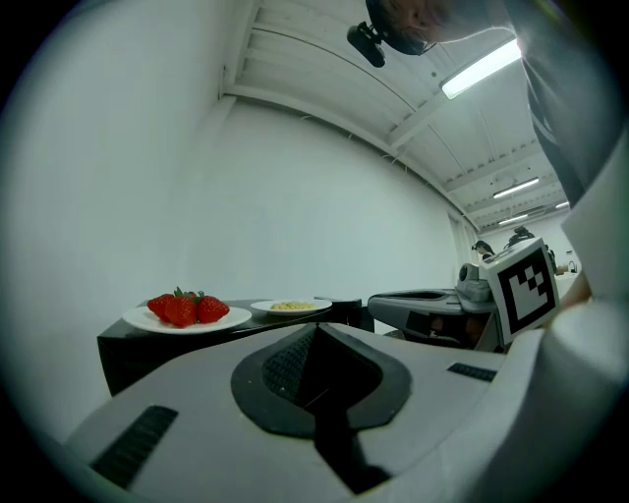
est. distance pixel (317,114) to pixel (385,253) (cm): 144
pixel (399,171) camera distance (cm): 162
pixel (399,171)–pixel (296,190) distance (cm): 149
